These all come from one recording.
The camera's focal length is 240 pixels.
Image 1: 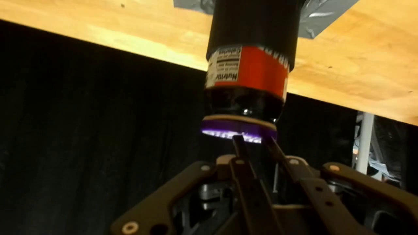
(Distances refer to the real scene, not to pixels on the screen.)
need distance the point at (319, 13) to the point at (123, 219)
About 0.248 m.

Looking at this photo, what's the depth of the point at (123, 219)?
The depth is 0.087 m.

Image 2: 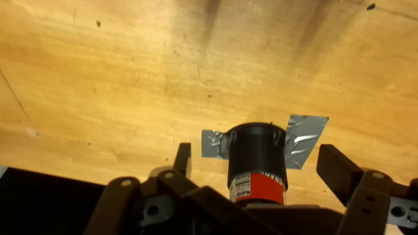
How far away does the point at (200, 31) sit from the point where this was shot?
I'd estimate 0.239 m.

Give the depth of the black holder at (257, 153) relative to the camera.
The camera is 0.307 m from the black holder at (257, 153).

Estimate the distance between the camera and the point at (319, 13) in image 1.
Close to 0.237 m.

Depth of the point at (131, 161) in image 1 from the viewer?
0.616 m.

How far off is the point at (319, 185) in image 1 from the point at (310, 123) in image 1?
It comes to 0.719 m.

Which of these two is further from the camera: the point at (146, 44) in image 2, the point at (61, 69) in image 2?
That would be the point at (61, 69) in image 2.

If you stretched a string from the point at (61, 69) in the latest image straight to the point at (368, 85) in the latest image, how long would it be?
About 0.360 m.

